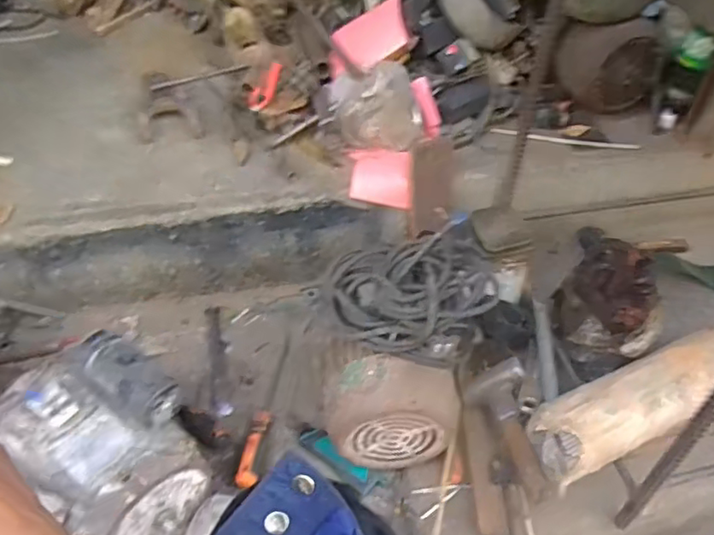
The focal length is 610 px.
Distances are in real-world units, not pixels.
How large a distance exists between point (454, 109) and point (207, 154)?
44.2 cm

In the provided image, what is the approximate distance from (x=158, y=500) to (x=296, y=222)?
1.603ft

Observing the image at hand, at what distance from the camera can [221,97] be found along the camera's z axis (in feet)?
3.768

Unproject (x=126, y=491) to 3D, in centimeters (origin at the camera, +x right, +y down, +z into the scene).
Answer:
(-23.9, 23.7, 65.1)

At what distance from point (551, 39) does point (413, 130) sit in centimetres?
32.7

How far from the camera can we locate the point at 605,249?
0.897 meters

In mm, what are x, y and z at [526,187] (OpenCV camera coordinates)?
(313, -145, 1091)

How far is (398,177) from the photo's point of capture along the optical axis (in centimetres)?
104.0

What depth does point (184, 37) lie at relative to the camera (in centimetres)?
139.3

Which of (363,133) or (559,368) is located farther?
(363,133)

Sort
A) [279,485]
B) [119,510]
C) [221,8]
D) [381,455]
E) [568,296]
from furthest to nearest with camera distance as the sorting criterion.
[221,8], [568,296], [381,455], [119,510], [279,485]

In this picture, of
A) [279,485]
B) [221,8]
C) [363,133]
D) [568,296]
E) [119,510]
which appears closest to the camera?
[279,485]

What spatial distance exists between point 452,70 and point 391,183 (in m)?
0.245

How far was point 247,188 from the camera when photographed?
1.037 m

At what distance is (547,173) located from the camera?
1.090 m

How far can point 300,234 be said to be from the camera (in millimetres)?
1038

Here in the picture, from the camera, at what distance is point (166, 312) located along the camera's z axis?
1.103 meters

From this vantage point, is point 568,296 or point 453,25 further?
point 453,25

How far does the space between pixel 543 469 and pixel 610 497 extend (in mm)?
133

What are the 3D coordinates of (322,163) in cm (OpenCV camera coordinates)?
(-5.2, -17.0, 102.7)

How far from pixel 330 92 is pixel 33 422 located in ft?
2.266

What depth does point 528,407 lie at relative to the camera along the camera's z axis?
2.587ft

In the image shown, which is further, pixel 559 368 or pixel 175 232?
pixel 175 232
